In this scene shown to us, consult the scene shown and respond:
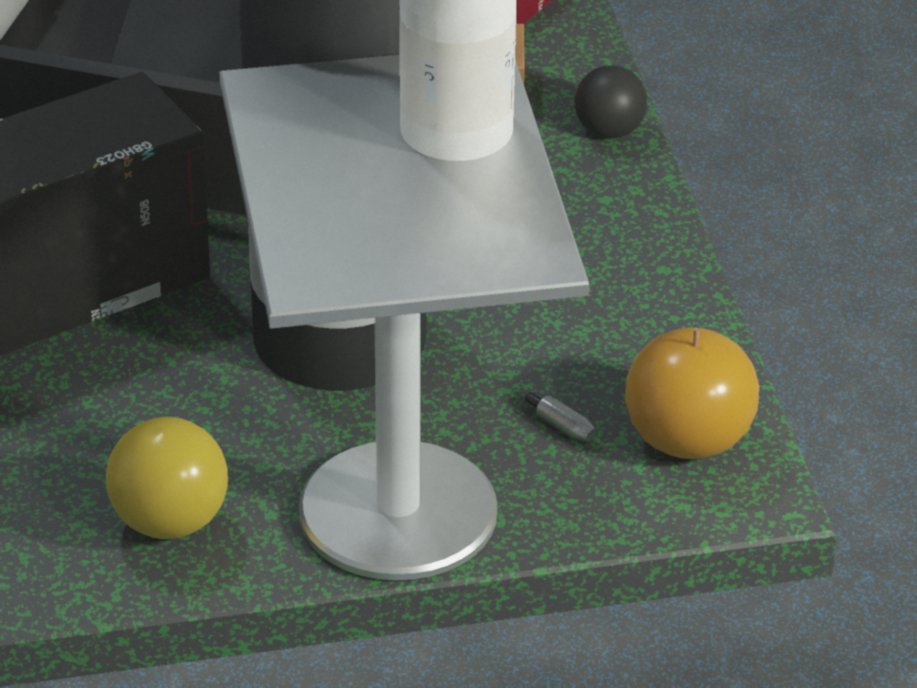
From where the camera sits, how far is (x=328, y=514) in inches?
60.25

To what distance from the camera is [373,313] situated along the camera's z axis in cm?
134.6

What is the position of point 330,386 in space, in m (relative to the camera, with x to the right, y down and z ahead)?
(-0.064, 0.021, 1.611)

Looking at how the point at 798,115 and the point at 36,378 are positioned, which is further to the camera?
the point at 798,115

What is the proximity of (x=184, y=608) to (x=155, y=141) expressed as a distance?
0.255 meters

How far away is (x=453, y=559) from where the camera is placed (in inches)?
59.40

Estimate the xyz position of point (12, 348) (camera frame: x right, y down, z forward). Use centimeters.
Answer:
(-22.4, 0.2, 163.2)

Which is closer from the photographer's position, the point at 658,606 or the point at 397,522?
the point at 397,522

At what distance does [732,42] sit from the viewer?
3.081 m

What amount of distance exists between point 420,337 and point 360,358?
0.041m

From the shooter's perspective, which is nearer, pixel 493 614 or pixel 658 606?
pixel 493 614

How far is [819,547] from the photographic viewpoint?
1539mm

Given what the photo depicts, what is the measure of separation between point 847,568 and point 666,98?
2.103 ft

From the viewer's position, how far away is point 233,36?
179.2 centimetres

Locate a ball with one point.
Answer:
(610,101)

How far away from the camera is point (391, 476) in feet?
4.967

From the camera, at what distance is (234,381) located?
1617 millimetres

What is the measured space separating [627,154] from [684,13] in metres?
1.371
